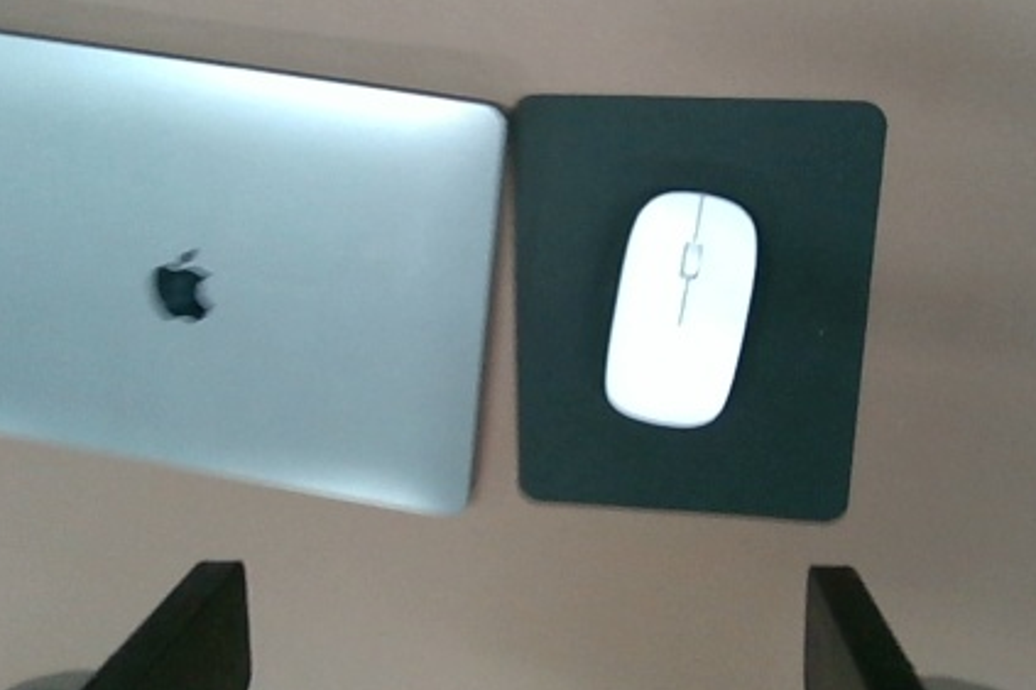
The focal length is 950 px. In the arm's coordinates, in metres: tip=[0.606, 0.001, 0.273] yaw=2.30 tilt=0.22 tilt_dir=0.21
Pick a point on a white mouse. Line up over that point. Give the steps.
White mouse: pixel (684, 294)
Going straight down, the gripper lands at: (628, 229)
Gap right in the picture: about 0.026 m
Gap up in the picture: about -0.028 m
Picture right, in the arm's axes = (cos(yaw), sin(yaw)) = (cos(2.30), sin(2.30)) = (-0.666, 0.746)
Picture up, in the arm's axes = (-sin(yaw), cos(yaw)) = (-0.746, -0.666)
Move = gap right * picture right + gap up * picture up = 0.026 * (-0.666, 0.746) + (-0.028) * (-0.746, -0.666) = (0.004, 0.038) m
Target = tip + move = (0.606, 0.001) + (0.004, 0.038) = (0.610, 0.039) m
Length of the move = sqrt(0.004^2 + 0.038^2) = 0.038 m
Lined up before moving (within 0.02 m)? 0.038 >= 0.02, so no
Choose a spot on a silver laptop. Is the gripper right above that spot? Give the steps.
Silver laptop: pixel (204, 267)
Going straight down, the gripper lands at: (628, 229)
Gap right in the picture: about -0.204 m
Gap up in the picture: about -0.023 m
Picture right, in the arm's axes = (cos(yaw), sin(yaw)) = (cos(2.30), sin(2.30)) = (-0.666, 0.746)
Picture up, in the arm's axes = (-sin(yaw), cos(yaw)) = (-0.746, -0.666)
Move = gap right * picture right + gap up * picture up = -0.204 * (-0.666, 0.746) + (-0.023) * (-0.746, -0.666) = (0.153, -0.137) m
Target = tip + move = (0.606, 0.001) + (0.153, -0.137) = (0.759, -0.136) m
Length of the move = sqrt(0.153^2 + (-0.137)^2) = 0.205 m
Lined up (within 0.02 m)? 0.205 >= 0.02, so no
